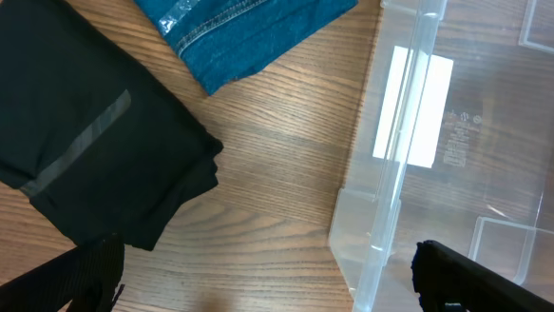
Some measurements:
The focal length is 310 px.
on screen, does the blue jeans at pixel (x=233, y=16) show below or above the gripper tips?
Above
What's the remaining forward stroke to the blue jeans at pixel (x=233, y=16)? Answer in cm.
23.0 centimeters
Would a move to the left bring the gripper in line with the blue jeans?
Yes
